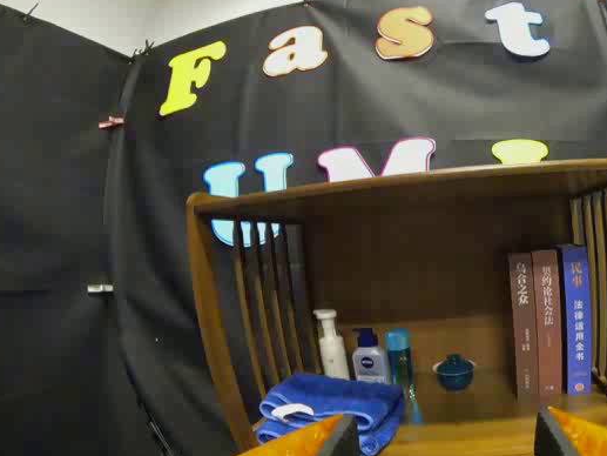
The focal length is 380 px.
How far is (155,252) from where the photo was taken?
1283 mm

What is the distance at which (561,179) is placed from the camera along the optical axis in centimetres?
36.3

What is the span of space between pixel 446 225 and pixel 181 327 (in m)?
0.967

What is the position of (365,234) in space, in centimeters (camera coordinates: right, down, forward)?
(11.8, 1.4, 73.0)

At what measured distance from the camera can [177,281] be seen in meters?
1.243

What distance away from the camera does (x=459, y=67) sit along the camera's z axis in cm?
102.1

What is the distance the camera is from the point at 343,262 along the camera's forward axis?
74.4 cm

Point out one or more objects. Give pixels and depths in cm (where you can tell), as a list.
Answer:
- white pump bottle (330, 346): 61.6 cm
- small teal bowl (454, 370): 54.6 cm
- top shelf (437, 179): 36.2 cm
- countertop (496, 431): 38.2 cm
- folded blue towel (331, 408)

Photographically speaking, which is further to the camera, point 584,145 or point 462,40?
point 462,40

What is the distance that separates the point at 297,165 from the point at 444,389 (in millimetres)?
826

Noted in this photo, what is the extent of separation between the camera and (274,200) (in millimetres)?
438

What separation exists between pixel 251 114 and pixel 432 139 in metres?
0.597

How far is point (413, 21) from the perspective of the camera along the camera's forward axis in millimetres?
1093

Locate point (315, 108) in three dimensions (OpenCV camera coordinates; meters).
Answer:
(0.014, -0.421, 1.155)

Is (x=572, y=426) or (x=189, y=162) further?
(x=189, y=162)

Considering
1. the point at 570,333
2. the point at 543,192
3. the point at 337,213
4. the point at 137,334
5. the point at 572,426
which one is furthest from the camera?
the point at 137,334

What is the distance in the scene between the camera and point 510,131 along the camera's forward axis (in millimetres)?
945

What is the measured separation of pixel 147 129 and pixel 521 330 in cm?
144.8
